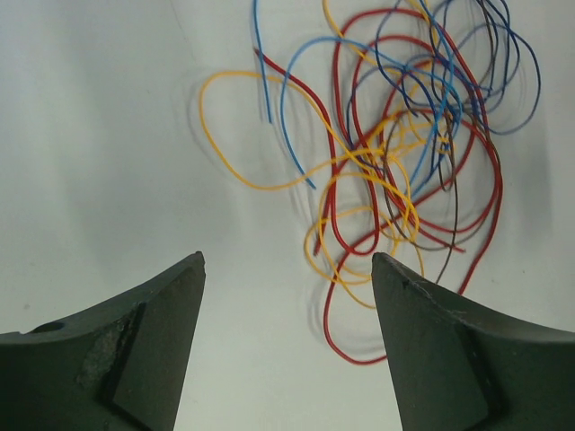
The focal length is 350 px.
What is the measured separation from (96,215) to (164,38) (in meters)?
0.12

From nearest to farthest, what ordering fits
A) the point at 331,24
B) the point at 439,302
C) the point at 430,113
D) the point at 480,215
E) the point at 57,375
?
the point at 57,375
the point at 439,302
the point at 331,24
the point at 430,113
the point at 480,215

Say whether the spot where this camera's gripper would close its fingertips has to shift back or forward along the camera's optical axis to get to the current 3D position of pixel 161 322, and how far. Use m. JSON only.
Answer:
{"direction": "back", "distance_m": 0.051}

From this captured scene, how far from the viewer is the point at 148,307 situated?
0.09 meters

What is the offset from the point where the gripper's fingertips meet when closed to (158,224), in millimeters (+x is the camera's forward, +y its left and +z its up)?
(74, 83, 13)

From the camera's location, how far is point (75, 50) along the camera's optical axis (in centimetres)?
20.1

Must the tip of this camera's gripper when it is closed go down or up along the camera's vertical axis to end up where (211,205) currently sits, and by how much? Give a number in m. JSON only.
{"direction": "up", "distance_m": 0.026}

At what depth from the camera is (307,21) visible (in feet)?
0.79

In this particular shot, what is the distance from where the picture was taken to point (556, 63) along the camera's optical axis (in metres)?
0.31

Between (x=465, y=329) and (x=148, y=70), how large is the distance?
0.22m

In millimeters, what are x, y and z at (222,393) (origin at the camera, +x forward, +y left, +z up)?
(248, 48, -125)

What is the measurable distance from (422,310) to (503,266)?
0.901 feet

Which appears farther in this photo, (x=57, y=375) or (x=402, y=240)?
(x=402, y=240)

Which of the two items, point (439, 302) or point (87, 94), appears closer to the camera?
point (439, 302)

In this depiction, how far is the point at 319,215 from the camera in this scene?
25.6 centimetres

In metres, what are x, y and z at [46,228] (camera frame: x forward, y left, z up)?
(0.205, 0.144, -0.006)

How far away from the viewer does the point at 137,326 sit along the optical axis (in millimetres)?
84

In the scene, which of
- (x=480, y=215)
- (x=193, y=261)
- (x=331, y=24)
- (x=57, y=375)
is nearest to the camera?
(x=57, y=375)

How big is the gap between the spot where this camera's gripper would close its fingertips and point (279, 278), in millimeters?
106

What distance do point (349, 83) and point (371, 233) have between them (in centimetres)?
11.1

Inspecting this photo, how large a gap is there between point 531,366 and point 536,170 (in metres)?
0.33

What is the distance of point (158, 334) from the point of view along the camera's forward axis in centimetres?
9.7

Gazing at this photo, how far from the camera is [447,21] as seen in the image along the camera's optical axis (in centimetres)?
27.2

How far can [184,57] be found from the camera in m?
0.22

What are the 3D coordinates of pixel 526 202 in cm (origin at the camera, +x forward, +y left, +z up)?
(31.6, -21.5, 1.4)

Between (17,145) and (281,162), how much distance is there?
156 millimetres

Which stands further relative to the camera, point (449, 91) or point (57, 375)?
point (449, 91)
